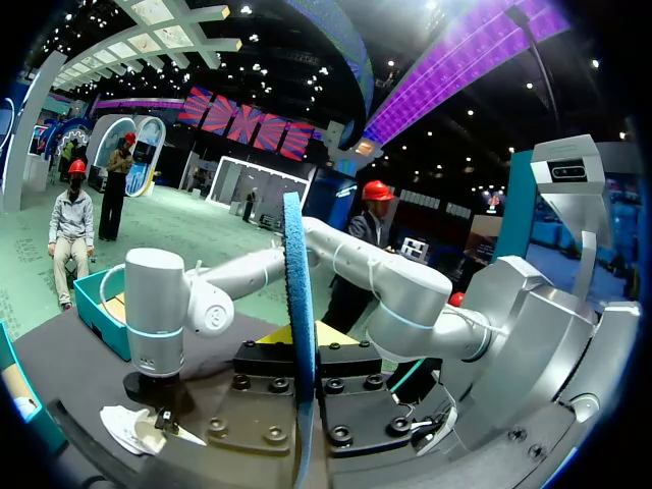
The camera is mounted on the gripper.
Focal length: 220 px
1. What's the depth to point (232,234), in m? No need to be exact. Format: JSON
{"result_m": 5.35}
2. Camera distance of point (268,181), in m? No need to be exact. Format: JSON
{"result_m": 7.06}
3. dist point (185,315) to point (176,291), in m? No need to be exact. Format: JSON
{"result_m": 0.05}
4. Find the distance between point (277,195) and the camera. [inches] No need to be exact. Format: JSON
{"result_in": 280}
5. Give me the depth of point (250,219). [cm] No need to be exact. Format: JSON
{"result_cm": 723}
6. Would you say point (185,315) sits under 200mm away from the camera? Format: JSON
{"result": false}
